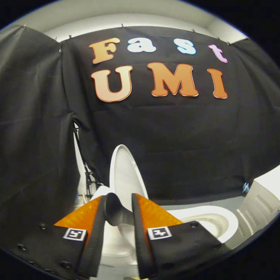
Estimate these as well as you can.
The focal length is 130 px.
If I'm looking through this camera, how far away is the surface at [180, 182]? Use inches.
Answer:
43.6 in from the camera.
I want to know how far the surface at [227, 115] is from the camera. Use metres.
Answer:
Close to 0.912 m.
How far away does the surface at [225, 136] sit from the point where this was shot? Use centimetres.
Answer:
That's 96.0 cm.
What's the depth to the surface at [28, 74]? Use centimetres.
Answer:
50.1 cm.
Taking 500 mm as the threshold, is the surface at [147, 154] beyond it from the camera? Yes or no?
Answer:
yes
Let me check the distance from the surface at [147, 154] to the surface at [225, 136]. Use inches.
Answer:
Looks like 29.3 in.
